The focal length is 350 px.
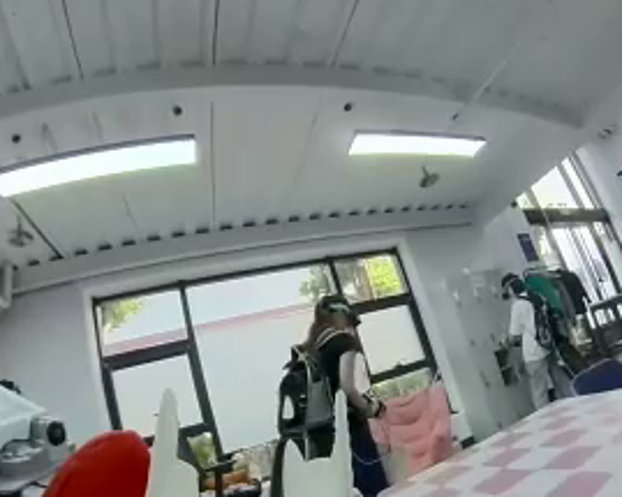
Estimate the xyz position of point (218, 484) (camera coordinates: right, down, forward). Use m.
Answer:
(-0.697, 1.616, 2.069)

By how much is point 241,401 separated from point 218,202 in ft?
6.47

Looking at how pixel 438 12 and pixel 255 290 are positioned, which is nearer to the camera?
pixel 438 12

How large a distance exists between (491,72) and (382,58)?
96.2 centimetres

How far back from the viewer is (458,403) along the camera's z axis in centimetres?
354.0

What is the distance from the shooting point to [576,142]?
10.406 ft

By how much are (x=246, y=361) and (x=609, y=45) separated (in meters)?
4.54

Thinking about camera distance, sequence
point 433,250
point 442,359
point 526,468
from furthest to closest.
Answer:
point 433,250
point 442,359
point 526,468

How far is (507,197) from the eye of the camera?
4.14 m

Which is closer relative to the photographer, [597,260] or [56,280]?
[56,280]

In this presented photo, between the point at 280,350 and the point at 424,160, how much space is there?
2.50 meters

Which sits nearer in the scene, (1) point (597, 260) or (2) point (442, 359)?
(2) point (442, 359)

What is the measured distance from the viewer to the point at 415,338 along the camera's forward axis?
409.5 centimetres

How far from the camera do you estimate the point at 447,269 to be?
14.182ft

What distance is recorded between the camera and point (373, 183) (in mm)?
3680

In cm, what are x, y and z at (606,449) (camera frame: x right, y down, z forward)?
(44.0, 27.7, 35.2)

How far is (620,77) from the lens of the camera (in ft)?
8.54

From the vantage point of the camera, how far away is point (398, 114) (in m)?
2.80

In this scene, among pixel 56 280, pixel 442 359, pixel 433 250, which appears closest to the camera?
pixel 56 280

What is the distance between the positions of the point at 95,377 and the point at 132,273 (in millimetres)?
1105

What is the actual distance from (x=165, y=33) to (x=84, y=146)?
3.182 ft

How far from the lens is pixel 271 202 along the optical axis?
138.40 inches

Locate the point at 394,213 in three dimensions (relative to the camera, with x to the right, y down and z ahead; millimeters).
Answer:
(1027, -451, 4345)
